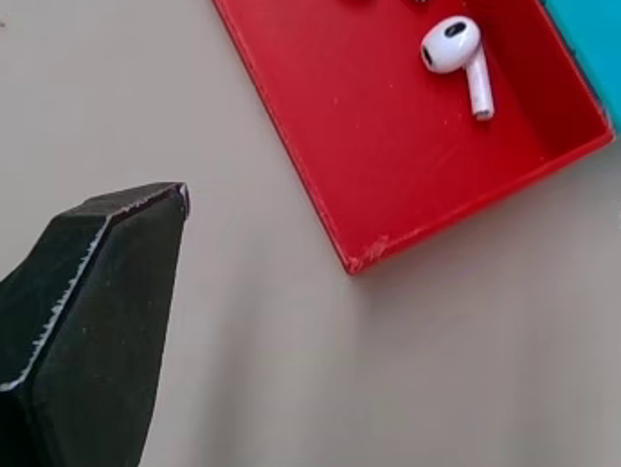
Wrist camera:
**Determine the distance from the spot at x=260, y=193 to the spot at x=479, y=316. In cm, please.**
6.7

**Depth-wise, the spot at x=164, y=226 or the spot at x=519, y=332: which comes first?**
spot at x=164, y=226

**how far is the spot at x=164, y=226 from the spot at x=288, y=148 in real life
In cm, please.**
10.2

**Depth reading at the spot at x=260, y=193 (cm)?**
19.2

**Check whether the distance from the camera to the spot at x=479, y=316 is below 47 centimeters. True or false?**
true

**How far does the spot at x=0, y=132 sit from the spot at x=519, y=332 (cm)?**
14.5

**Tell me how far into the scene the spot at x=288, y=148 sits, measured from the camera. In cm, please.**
19.1

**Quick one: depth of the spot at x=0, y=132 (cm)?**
18.6

